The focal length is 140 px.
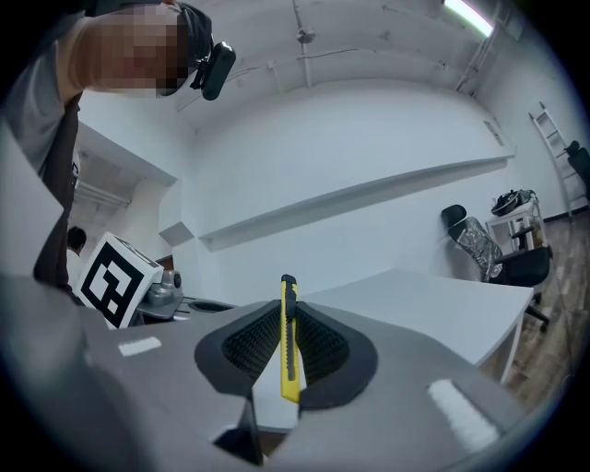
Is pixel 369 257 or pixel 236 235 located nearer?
pixel 369 257

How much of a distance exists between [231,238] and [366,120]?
1861 millimetres

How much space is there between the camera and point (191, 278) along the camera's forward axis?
3.766 feet

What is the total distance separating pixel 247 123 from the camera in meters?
1.359

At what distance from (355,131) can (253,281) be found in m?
1.744

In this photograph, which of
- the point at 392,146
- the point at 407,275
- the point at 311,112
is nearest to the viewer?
the point at 407,275

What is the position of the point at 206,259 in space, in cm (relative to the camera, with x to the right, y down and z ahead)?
(-88.4, 26.5, 125.9)

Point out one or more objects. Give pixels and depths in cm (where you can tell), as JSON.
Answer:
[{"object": "knife", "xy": [289, 344], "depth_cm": 9.3}, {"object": "table", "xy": [442, 304]}]

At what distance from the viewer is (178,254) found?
1.219 metres

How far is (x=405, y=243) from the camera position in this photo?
1.029 meters

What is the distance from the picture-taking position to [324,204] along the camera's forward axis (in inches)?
47.95

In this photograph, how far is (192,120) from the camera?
1.347m

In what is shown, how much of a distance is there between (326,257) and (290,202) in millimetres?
548

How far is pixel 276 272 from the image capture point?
120.2 cm

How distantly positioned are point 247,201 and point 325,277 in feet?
3.113

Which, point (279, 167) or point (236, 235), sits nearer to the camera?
point (279, 167)

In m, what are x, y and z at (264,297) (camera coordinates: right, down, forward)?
(-0.269, 0.582, 1.185)

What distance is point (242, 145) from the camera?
130.8 cm
